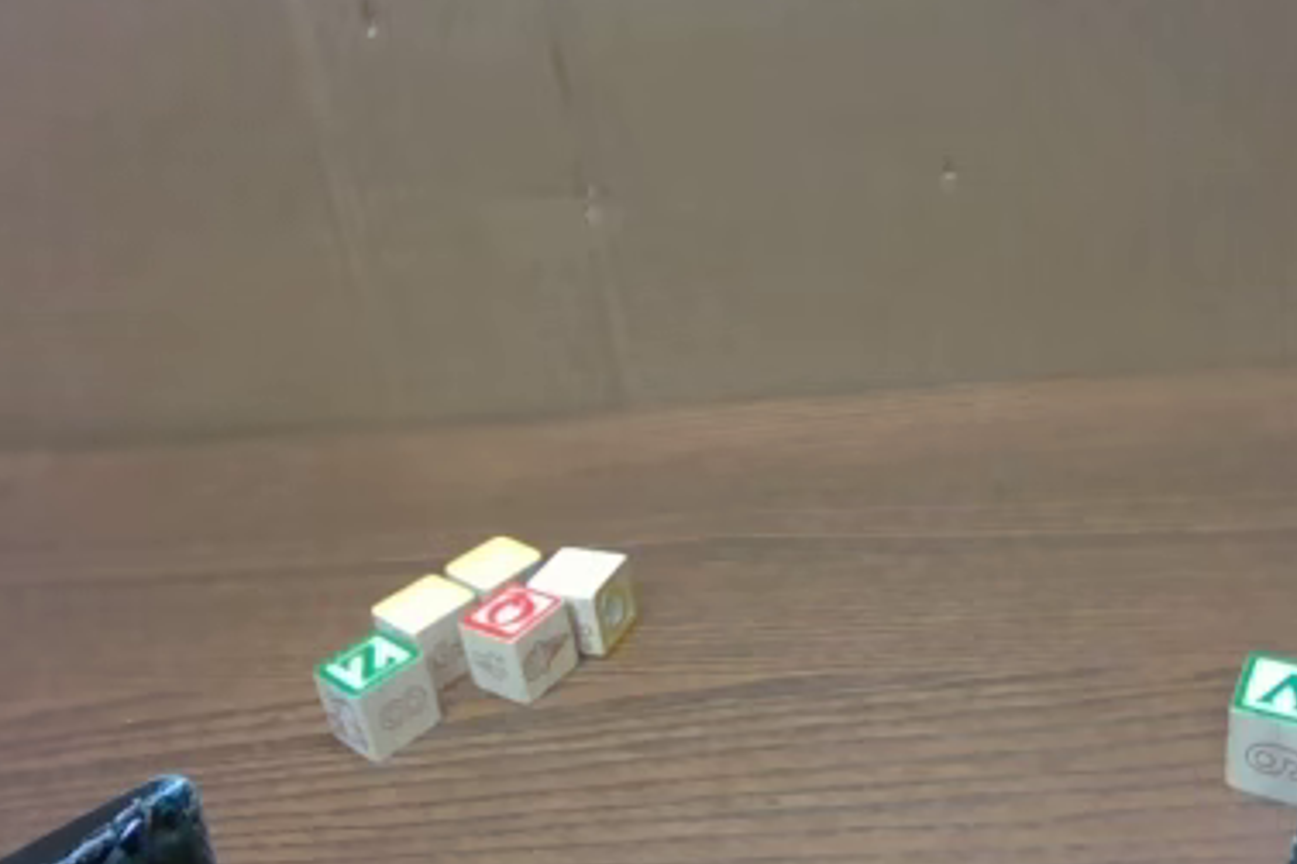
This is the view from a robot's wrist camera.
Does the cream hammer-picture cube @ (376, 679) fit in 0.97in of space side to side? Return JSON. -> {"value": false}
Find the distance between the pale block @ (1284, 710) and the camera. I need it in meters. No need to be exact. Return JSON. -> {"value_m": 0.31}
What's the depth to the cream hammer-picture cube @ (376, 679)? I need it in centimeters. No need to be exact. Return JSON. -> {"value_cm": 39}
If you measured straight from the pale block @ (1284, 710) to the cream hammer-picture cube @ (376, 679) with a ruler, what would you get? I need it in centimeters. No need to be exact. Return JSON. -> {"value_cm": 29}
